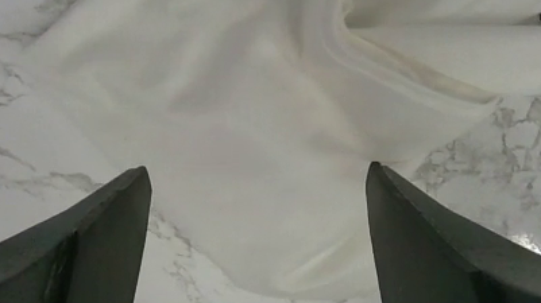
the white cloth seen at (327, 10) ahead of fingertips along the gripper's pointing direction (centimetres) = 10.8
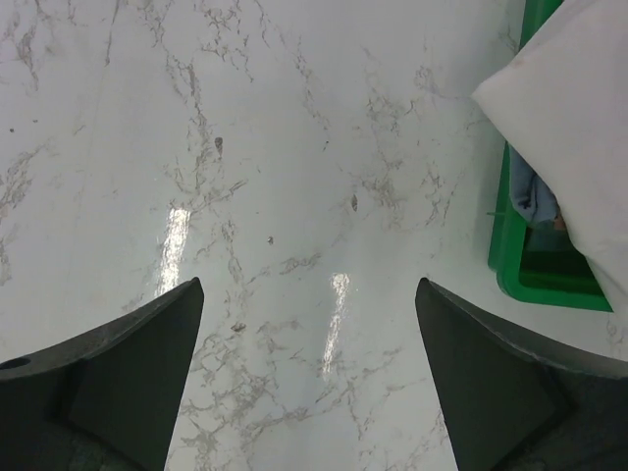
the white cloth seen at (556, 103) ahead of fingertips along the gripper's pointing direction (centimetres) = 13.9
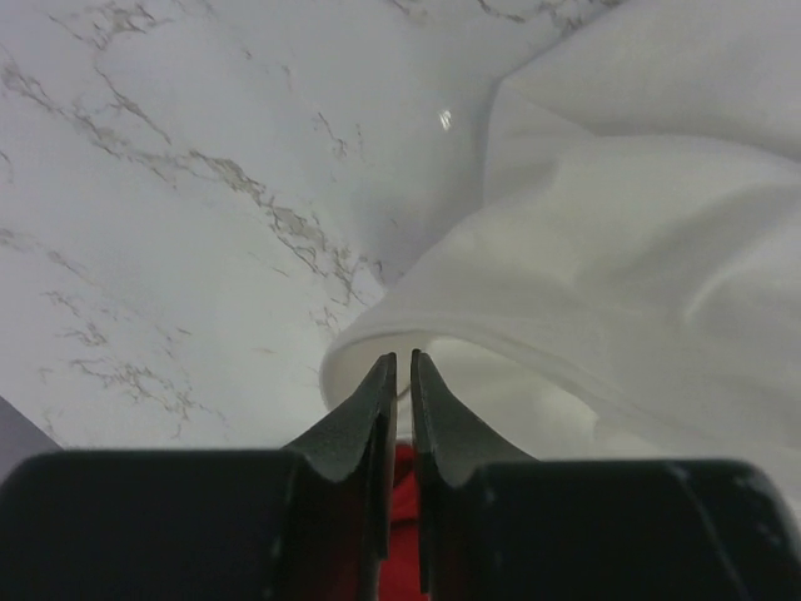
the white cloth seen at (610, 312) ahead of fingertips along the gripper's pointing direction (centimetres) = 4.3
